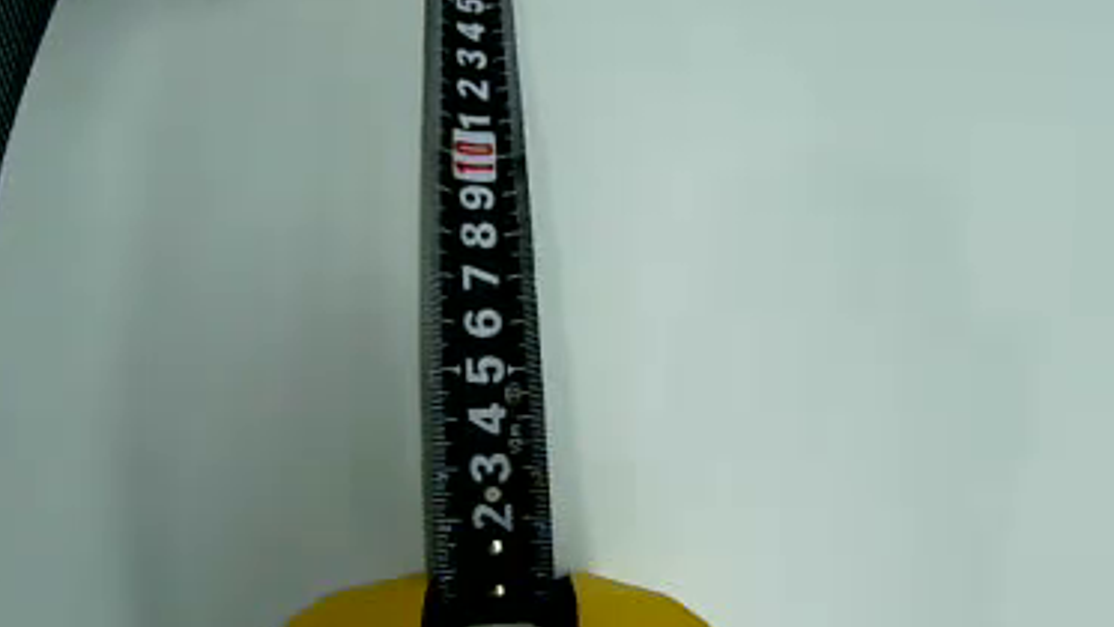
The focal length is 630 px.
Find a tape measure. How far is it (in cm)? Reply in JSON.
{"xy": [488, 488], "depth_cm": 11.0}
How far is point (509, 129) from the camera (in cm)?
13.7
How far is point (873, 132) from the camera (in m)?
0.15
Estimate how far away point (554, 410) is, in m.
0.14
